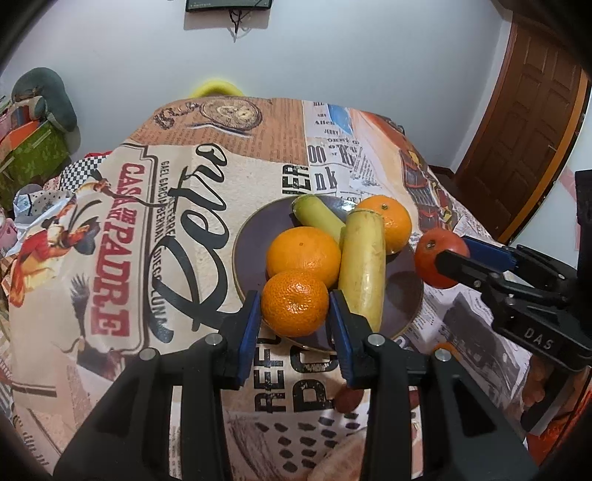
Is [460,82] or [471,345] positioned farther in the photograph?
[460,82]

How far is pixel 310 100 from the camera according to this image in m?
1.123

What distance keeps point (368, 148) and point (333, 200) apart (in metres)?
0.210

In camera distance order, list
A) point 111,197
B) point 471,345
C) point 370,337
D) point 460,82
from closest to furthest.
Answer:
point 370,337, point 471,345, point 111,197, point 460,82

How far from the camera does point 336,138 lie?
0.424 meters

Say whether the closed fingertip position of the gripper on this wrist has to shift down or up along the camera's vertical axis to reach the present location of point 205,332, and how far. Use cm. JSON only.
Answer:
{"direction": "down", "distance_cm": 4.1}

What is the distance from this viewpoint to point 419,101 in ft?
4.036

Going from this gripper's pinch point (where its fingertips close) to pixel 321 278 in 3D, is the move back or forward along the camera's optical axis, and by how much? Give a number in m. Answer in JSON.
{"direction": "forward", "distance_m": 0.040}

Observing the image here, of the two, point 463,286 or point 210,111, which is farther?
point 210,111

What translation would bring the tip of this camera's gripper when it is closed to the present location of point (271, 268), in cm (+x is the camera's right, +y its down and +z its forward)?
(-2.0, -1.2, 4.8)

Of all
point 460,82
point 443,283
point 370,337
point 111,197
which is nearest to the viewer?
point 370,337

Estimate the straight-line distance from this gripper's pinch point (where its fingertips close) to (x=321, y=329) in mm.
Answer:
59

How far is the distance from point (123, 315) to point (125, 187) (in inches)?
7.19

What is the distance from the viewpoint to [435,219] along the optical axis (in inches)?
12.30

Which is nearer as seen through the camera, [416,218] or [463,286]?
[463,286]

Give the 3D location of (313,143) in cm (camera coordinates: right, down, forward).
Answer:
(3.2, -18.2, 40.6)

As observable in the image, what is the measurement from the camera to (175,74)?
795 mm

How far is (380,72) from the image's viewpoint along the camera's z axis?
3.407 ft

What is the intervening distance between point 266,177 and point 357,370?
11.52 inches

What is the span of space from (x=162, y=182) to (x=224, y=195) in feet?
0.312

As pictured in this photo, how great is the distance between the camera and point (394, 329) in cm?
17.2

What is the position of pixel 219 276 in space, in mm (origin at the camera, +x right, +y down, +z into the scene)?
(-70, 34, 195)

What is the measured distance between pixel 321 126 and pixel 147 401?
500 millimetres

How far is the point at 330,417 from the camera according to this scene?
0.131 meters

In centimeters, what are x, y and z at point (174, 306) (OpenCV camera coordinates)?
(-10.5, 5.8, 17.0)

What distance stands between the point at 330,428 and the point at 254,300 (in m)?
0.122

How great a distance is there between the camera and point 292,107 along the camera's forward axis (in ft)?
1.560
